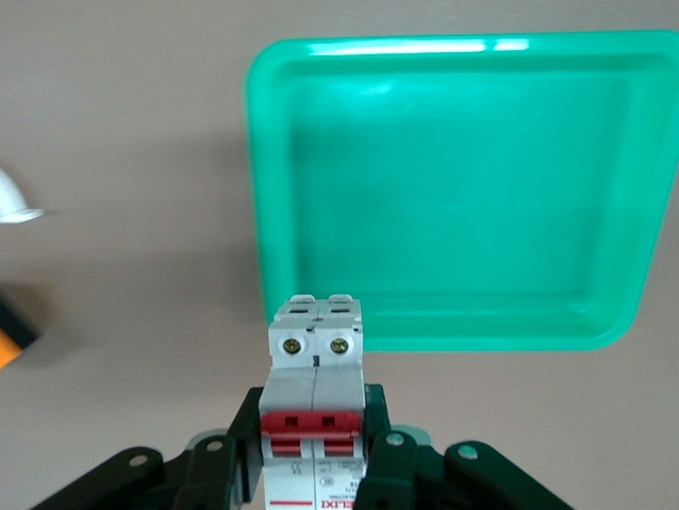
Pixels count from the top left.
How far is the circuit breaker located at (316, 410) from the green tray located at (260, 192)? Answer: 236 mm or so.
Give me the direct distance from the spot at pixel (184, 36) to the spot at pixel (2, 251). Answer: Straight line: 273 mm.
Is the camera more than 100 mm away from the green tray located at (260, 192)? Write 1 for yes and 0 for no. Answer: 1
